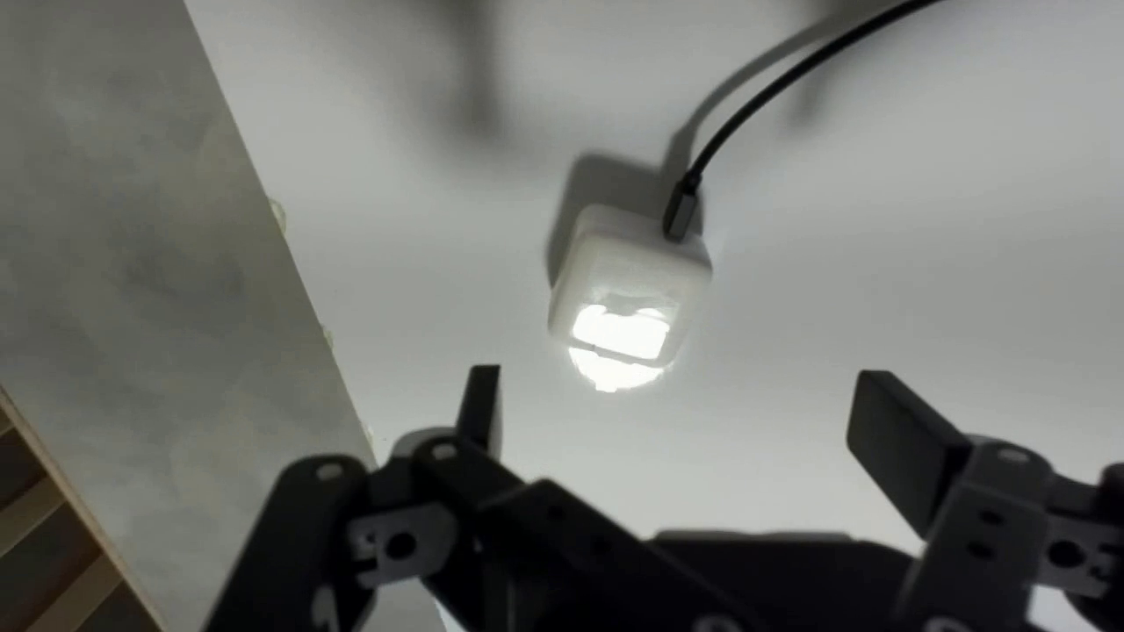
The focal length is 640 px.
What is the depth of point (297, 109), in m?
0.210
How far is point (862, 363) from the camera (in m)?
0.244
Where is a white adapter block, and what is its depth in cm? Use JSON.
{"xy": [634, 277], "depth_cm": 19.6}
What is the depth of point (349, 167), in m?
0.219
